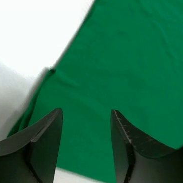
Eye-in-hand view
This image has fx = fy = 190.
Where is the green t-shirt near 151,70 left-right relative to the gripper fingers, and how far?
Right: 9.6 centimeters

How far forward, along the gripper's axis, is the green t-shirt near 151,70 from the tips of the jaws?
13.9 centimeters

